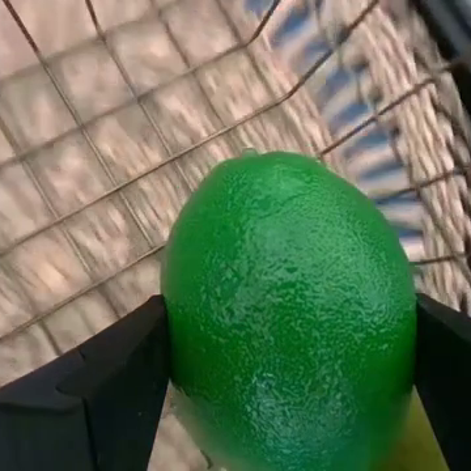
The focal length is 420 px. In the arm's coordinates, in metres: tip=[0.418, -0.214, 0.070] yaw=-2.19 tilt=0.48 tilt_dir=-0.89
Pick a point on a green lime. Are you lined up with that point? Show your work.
Green lime: pixel (289, 301)
Where the gripper would land: (284, 309)
Offset right in the picture ≈ -0.006 m
Offset up in the picture ≈ 0.003 m
Picture right, in the arm's axes = (cos(yaw), sin(yaw)) = (cos(-2.19), sin(-2.19)) = (-0.580, -0.814)
Picture up, in the arm's axes = (-sin(yaw), cos(yaw)) = (0.814, -0.580)
Move = offset right × picture right + offset up × picture up = -0.006 × (-0.580, -0.814) + 0.003 × (0.814, -0.580) = (0.006, 0.003) m
Target = tip + move = (0.418, -0.214) + (0.006, 0.003) = (0.424, -0.211) m
Distance to move = √(0.006² + 0.003²) = 0.007 m
Lined up (within 0.02 m)? 0.007 < 0.02, so yes
